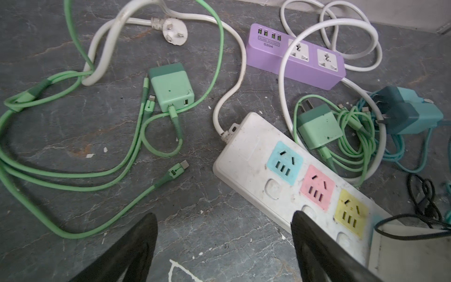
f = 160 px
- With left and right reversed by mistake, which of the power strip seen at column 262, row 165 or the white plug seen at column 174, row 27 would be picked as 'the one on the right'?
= the white plug
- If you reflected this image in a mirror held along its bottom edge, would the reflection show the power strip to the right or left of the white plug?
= right
